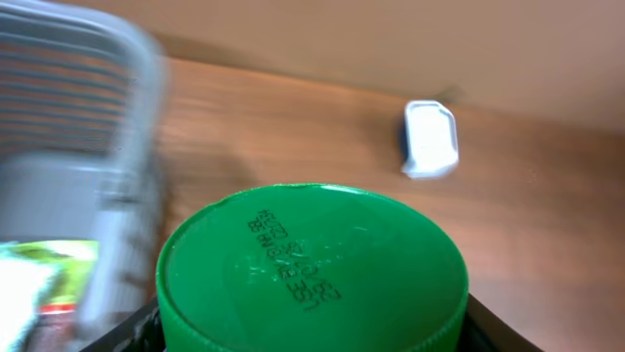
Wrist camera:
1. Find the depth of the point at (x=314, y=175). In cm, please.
58.1
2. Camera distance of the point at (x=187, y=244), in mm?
77
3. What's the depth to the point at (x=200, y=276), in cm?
7.0
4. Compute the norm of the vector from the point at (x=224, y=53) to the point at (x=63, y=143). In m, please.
0.308
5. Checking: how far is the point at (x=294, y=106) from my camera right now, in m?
0.628
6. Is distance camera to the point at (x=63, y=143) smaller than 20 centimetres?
No
